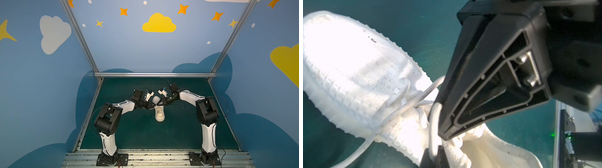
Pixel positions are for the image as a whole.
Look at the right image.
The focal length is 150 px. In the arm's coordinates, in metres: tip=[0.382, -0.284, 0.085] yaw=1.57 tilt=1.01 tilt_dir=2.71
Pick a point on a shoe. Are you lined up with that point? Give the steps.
Shoe: pixel (352, 63)
Where the gripper would land if it went straight down: (410, 149)
Offset right in the image ~ -0.052 m
Offset up in the image ~ 0.061 m
Image right, in the arm's axes = (cos(yaw), sin(yaw)) = (cos(1.57), sin(1.57)) = (0.001, 1.000)
Image up, in the arm's axes = (-sin(yaw), cos(yaw)) = (-1.000, 0.001)
Move = offset right * image right + offset up * image up = -0.052 * (0.001, 1.000) + 0.061 * (-1.000, 0.001) = (-0.061, -0.052) m
New position = tip + move = (0.382, -0.284) + (-0.061, -0.052) = (0.321, -0.336) m
Distance to move = sqrt((-0.061)**2 + (-0.052)**2) = 0.080 m
Lined up (within 0.02 m)? 0.080 >= 0.02, so no
